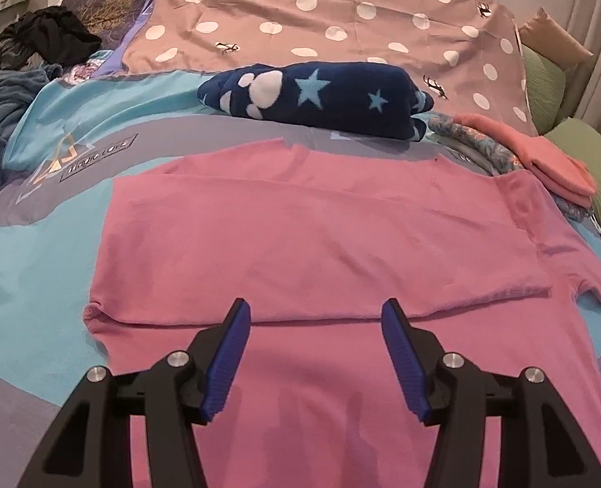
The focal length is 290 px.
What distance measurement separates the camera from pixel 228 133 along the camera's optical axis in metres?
0.329

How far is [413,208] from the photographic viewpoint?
253 millimetres

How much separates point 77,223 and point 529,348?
437 mm

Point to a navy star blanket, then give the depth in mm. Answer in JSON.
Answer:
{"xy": [314, 99], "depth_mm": 353}

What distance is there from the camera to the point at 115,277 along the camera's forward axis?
0.167 metres

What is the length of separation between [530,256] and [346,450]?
0.251 metres

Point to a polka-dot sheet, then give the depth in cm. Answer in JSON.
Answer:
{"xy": [314, 14], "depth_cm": 71.9}

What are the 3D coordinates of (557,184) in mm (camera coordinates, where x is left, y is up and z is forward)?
(-345, 75, 271)

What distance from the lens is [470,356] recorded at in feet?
0.527

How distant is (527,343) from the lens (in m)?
0.167

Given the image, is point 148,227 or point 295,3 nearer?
point 148,227

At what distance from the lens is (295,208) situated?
0.231 metres

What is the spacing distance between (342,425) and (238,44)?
2.729ft

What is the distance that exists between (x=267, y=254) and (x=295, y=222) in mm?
38

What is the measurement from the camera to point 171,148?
301mm

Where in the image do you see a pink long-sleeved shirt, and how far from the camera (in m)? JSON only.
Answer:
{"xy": [314, 222], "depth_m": 0.224}

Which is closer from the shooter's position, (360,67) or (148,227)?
(148,227)

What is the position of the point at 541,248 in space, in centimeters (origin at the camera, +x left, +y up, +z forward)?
(-26.3, -0.9, 23.8)

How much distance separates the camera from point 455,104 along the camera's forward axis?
0.690 metres

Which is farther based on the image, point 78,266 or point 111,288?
point 78,266
